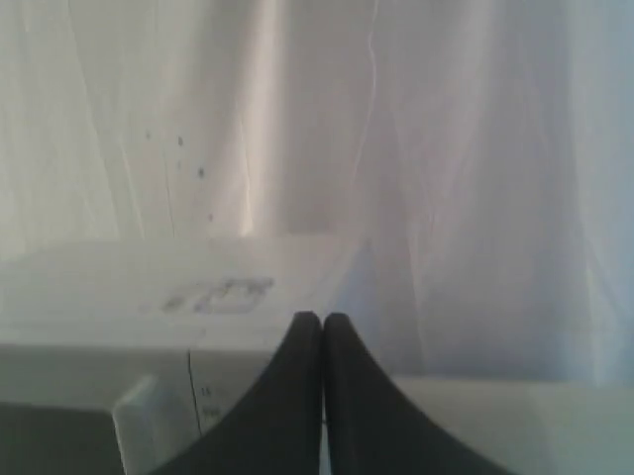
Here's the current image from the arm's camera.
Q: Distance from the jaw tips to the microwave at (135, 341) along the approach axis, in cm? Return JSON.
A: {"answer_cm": 19}
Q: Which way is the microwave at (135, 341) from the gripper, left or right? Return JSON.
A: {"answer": "left"}
